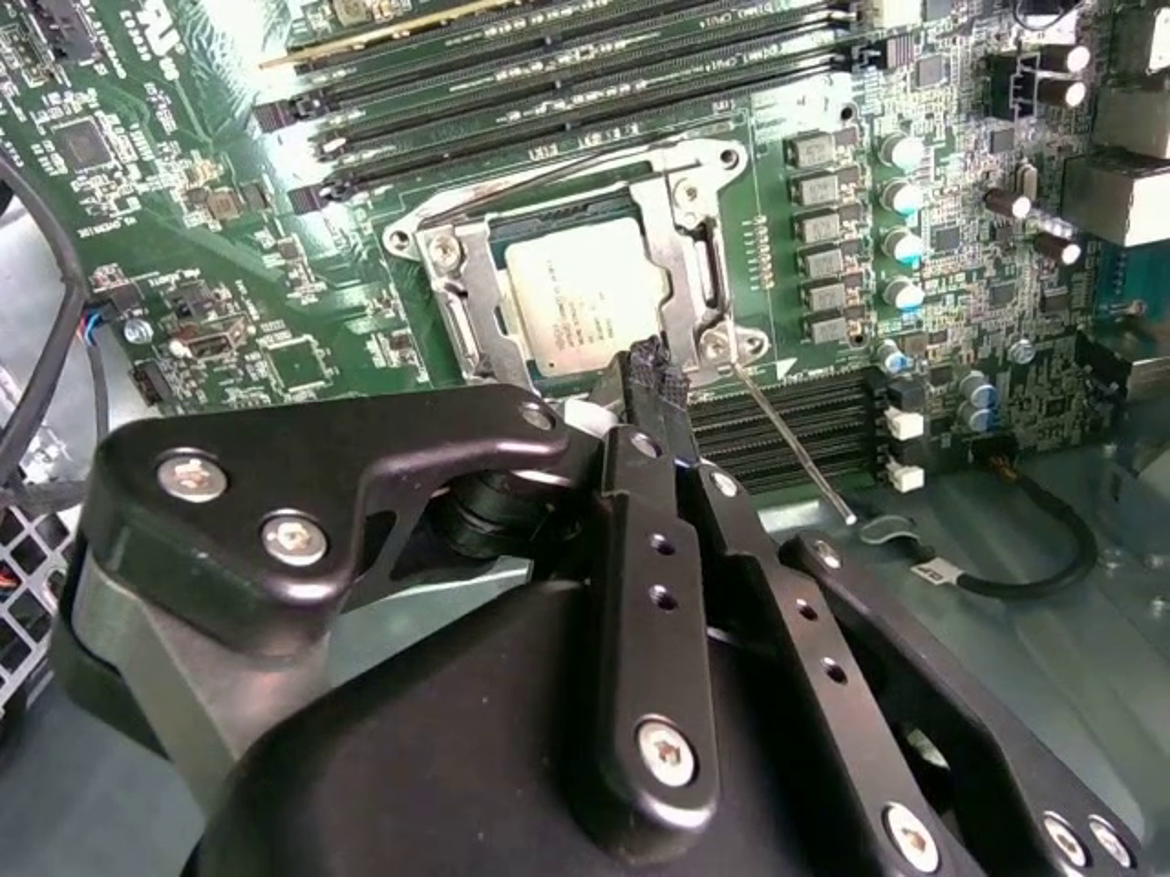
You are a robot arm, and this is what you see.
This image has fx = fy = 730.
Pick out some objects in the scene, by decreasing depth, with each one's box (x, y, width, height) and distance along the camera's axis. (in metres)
- silver cylindrical capacitor: [958, 404, 36, 29], 0.227 m
- silver cylindrical capacitor: [958, 371, 38, 38], 0.223 m
- silver cylindrical capacitor: [874, 340, 36, 35], 0.217 m
- silver cylindrical capacitor: [883, 278, 42, 33], 0.207 m
- green motherboard: [0, 0, 1110, 488], 0.200 m
- silver cylindrical capacitor: [1031, 232, 51, 35], 0.200 m
- silver cylindrical capacitor: [883, 228, 42, 37], 0.199 m
- black cable: [956, 460, 141, 139], 0.199 m
- black RAM slot: [289, 51, 559, 163], 0.196 m
- silver cylindrical capacitor: [984, 188, 49, 31], 0.195 m
- silver cylindrical capacitor: [881, 179, 44, 38], 0.193 m
- metal CPU socket bracket: [384, 139, 386, 250], 0.193 m
- silver cylindrical capacitor: [879, 133, 48, 39], 0.188 m
- black cable: [0, 150, 90, 334], 0.179 m
- silver cylindrical capacitor: [1037, 77, 51, 33], 0.177 m
- silver cylindrical capacitor: [1040, 44, 51, 31], 0.176 m

